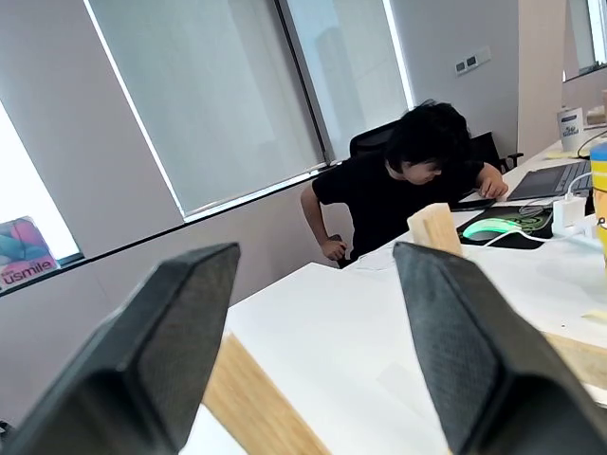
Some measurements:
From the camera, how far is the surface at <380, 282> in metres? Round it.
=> 0.61
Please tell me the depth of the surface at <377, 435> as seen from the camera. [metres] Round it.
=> 0.30
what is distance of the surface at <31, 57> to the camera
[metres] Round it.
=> 1.15
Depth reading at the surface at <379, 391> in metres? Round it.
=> 0.36
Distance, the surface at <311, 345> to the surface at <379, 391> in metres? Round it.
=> 0.16
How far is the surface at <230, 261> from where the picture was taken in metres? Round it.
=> 0.09
